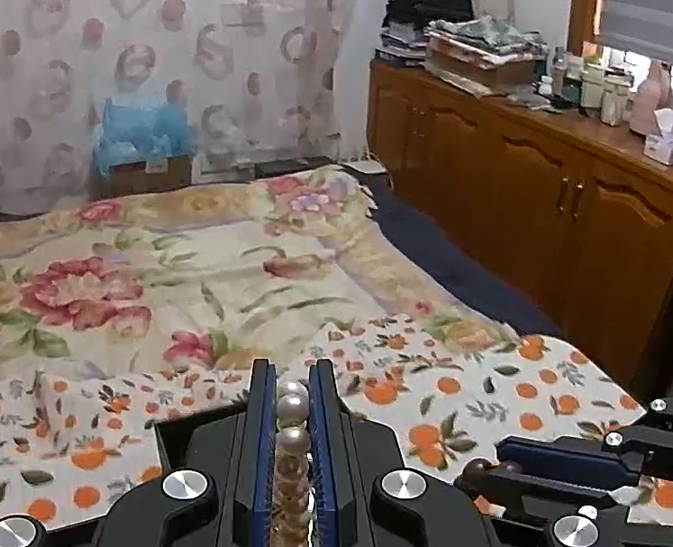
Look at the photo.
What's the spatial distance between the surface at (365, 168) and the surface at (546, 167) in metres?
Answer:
0.96
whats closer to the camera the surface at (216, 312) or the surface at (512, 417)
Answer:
surface at (512, 417)
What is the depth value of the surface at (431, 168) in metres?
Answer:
2.10
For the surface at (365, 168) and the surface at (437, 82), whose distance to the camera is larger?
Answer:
surface at (365, 168)
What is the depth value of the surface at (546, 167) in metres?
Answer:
1.58
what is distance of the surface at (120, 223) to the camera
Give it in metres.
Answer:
1.30
